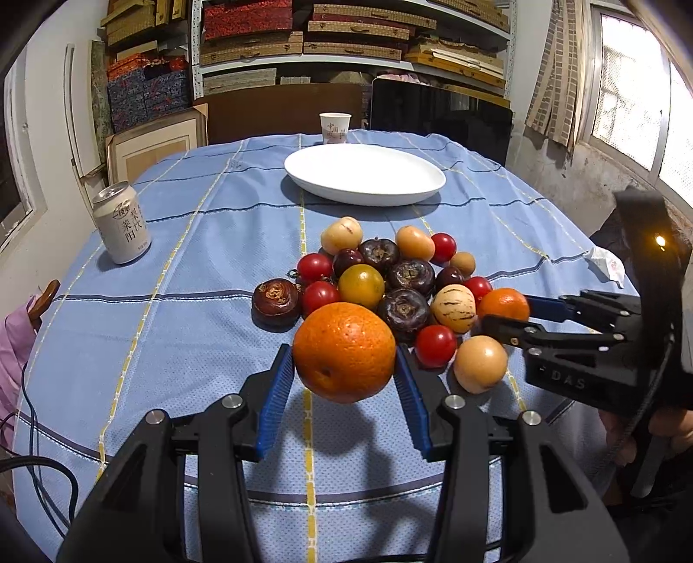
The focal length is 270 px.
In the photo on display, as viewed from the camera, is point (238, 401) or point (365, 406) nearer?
point (238, 401)

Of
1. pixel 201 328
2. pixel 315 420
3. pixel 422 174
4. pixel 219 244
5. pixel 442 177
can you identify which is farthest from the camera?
pixel 422 174

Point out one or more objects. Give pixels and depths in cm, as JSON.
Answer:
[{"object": "white oval plate", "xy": [364, 173], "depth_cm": 43.7}, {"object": "drink can", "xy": [121, 223], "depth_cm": 21.9}, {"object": "paper cup", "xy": [335, 127], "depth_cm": 52.3}]

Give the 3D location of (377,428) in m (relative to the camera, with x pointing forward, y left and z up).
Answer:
(0.147, -0.021, -0.089)

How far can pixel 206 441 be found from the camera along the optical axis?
0.179 ft

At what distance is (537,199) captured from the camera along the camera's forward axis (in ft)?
1.375

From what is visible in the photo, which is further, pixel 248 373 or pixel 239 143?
pixel 239 143

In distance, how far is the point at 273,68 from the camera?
101.0 centimetres

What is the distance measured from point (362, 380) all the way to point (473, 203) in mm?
382

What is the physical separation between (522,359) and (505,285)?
94mm

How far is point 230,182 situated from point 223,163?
0.442 ft

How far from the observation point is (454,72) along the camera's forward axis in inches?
42.81

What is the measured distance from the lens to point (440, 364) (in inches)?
6.71

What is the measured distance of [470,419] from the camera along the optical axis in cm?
6.3

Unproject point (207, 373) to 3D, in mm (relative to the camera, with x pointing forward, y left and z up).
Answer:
(166, 97, -63)

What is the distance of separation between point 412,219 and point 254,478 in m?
0.326

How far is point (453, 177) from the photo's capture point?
458 mm

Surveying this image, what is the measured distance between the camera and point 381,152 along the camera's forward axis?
18.70 inches
